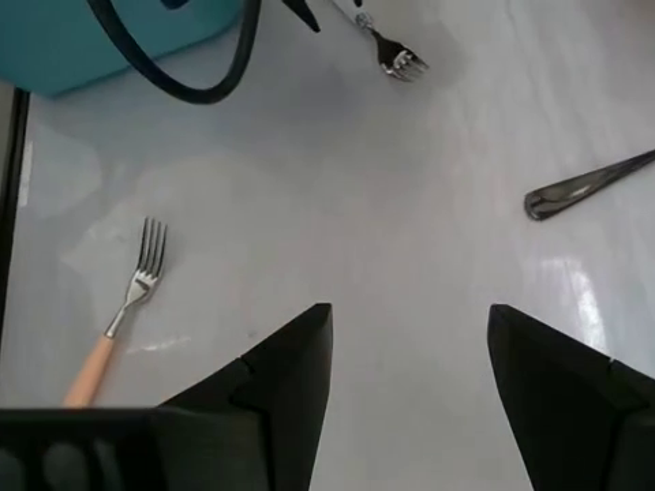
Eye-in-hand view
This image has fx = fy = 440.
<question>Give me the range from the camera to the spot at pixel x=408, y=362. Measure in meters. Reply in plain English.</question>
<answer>In this image, the depth of the spot at pixel x=408, y=362 is roughly 0.258 m.</answer>
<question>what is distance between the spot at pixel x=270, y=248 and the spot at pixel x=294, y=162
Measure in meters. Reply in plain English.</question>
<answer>The distance from the spot at pixel x=270, y=248 to the spot at pixel x=294, y=162 is 0.066 m.</answer>
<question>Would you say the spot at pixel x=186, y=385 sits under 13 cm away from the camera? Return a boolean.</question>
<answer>false</answer>
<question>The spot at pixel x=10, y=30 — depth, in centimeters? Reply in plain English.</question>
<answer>Looking through the camera, the spot at pixel x=10, y=30 is about 34.6 cm away.</answer>
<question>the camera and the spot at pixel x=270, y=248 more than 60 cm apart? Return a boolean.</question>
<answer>false</answer>
